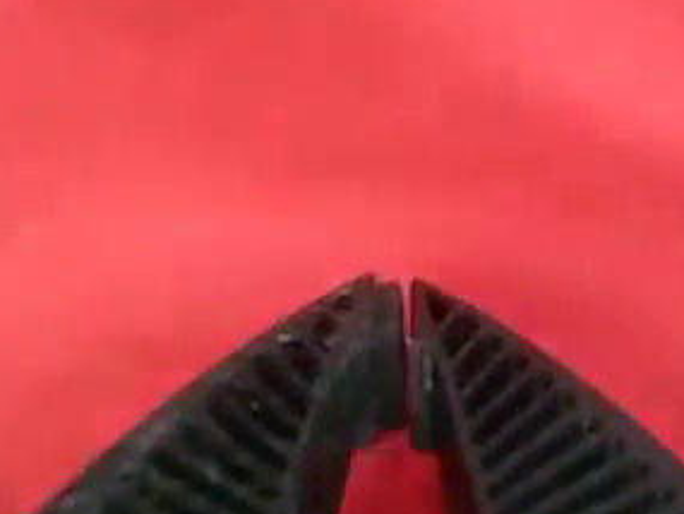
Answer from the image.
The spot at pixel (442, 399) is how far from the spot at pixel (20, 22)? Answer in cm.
Approx. 6.8 centimeters
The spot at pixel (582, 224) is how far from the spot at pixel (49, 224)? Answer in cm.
Approx. 6.9 centimeters
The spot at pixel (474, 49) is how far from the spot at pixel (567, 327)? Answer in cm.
Approx. 4.1 centimeters
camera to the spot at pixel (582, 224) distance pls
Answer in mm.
Approx. 146 millimeters
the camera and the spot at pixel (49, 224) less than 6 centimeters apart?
No
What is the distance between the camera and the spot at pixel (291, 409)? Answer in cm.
Approx. 11.2 centimeters
